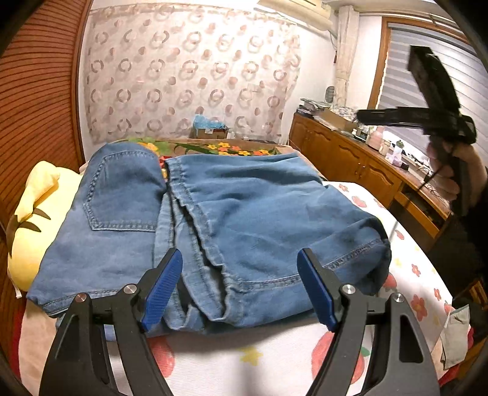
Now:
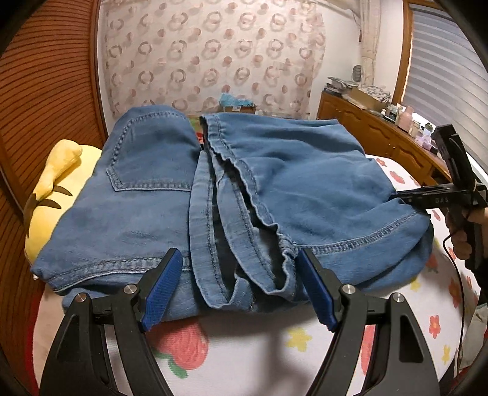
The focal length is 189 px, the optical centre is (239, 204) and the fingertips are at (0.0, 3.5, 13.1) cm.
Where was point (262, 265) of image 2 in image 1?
[211, 297]
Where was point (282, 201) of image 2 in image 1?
[233, 240]
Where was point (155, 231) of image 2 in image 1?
[127, 268]
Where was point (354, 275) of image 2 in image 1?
[296, 307]
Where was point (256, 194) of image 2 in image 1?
[209, 237]
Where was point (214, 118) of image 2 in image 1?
[176, 162]
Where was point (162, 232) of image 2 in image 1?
[132, 269]
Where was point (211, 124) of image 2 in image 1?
[173, 169]
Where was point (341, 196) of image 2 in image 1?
[292, 231]
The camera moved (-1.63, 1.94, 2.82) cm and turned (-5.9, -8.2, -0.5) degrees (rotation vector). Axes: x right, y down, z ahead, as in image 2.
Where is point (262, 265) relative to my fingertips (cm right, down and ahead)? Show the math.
In image 1: (211, 297)
Lens distortion: too large to triangulate
Depth ≈ 10.5 cm
Right of the camera = (x − centre x) × depth ÷ focal length = (262 − 239) × 10.5 ÷ 189 = 1.3 cm
Down from the camera = (y − centre y) × depth ÷ focal length = (265 − 204) × 10.5 ÷ 189 = 3.4 cm
From the fingertips = (right, down, depth) − fingertips = (1.3, 3.4, 10.5) − (0.0, 3.5, 13.1) = (1.3, -0.1, -2.6) cm
If I closed now, would that point be between the fingertips? yes
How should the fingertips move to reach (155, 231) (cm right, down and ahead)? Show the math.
In image 1: (127, 268)
Lens distortion: too large to triangulate
Depth ≈ 12.0 cm
Right of the camera ≈ -5.8 cm
Down from the camera ≈ 1.8 cm
From the fingertips = (right, down, depth) − fingertips = (-5.8, 1.8, 12.0) − (0.0, 3.5, 13.1) = (-5.8, -1.7, -1.1) cm
If I closed now, would that point be between the fingertips? no
